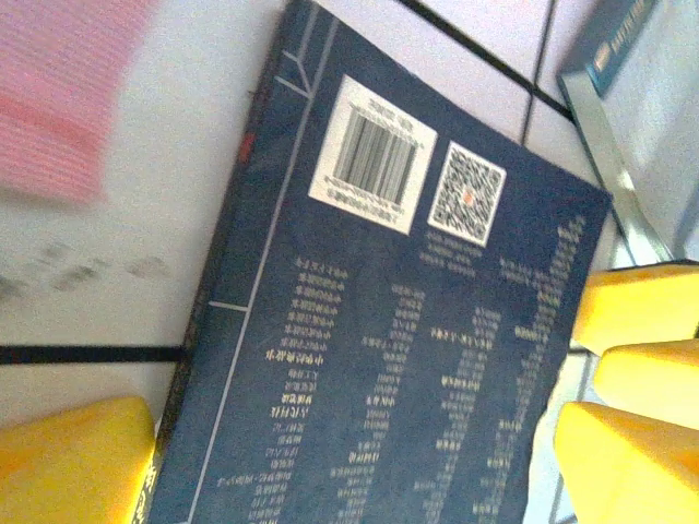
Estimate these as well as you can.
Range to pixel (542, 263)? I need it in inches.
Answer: 5.8
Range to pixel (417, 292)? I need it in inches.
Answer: 4.8
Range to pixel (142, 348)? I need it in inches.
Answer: 3.6
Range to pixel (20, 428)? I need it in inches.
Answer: 3.0
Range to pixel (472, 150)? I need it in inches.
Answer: 5.0
